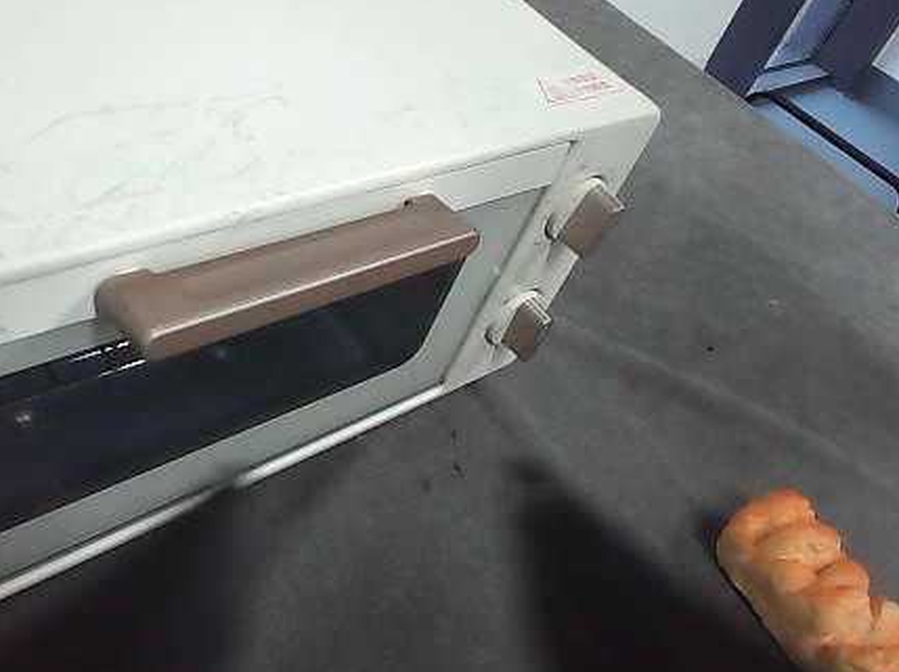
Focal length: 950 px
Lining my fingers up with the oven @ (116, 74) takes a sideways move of 9.1 cm to the left.
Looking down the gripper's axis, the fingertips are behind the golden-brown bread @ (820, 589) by 27.4 cm.
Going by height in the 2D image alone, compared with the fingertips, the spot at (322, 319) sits higher.
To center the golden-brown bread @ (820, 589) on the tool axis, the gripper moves 21.1 cm to the right and 24.0 cm down.
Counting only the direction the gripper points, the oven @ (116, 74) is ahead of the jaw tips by 22.1 cm.
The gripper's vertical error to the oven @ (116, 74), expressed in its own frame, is 1.8 cm up.
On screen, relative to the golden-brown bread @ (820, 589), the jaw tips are higher.
